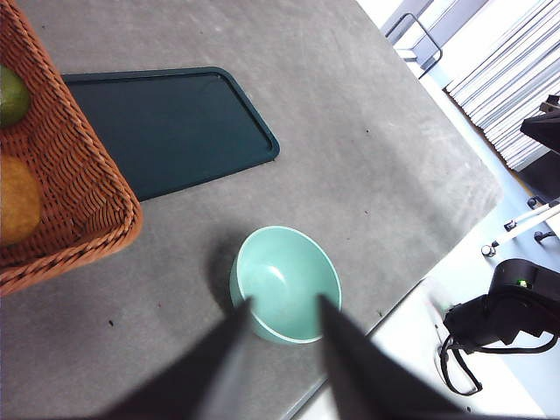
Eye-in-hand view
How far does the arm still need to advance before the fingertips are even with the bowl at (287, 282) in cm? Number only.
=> 27.9
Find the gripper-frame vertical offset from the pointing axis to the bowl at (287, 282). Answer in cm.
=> 15.7 down
